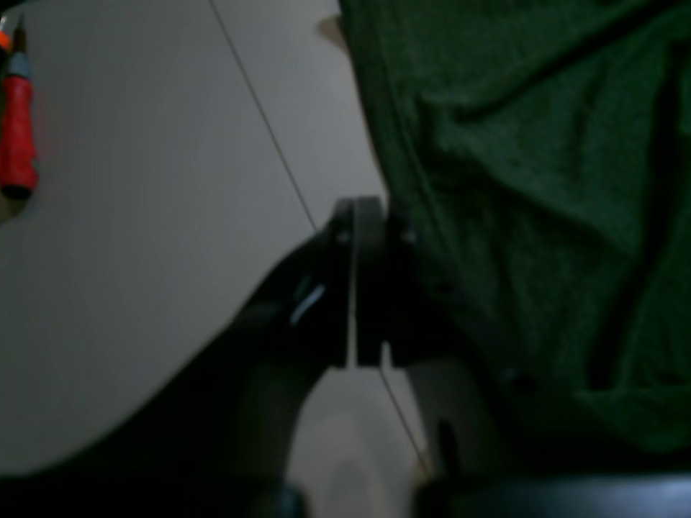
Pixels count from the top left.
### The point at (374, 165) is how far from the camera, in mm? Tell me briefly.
About 217 millimeters from the camera.

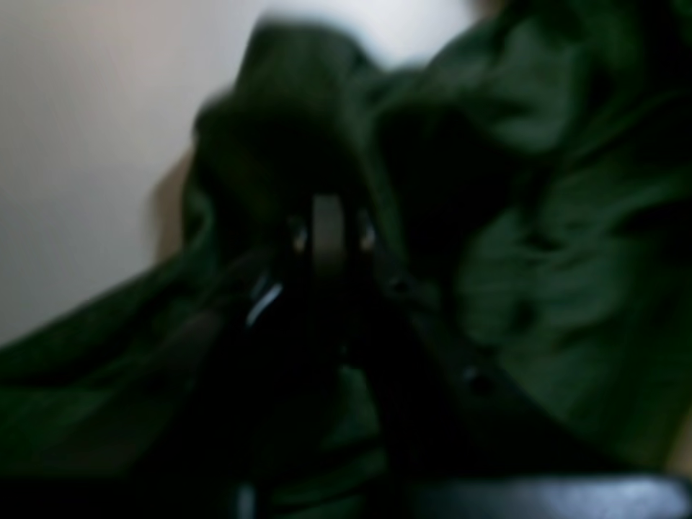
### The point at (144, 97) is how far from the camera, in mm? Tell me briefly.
About 116 millimeters from the camera.

